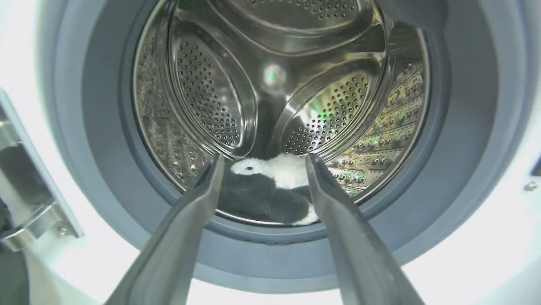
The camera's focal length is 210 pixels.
[INFO] distance camera to pixel (323, 40) (millimeters): 452
[INFO] pixel (290, 145) distance from lens (millimeters): 588
[INFO] depth of pixel (488, 183) (millimeters): 149
[INFO] est. distance pixel (284, 221) to pixel (290, 145) (millimeters): 314
[INFO] lens-to-pixel (449, 88) distance (millimeters): 163
[INFO] distance camera to pixel (310, 231) (millimeters): 271
[INFO] pixel (284, 221) camera distance (millimeters): 297
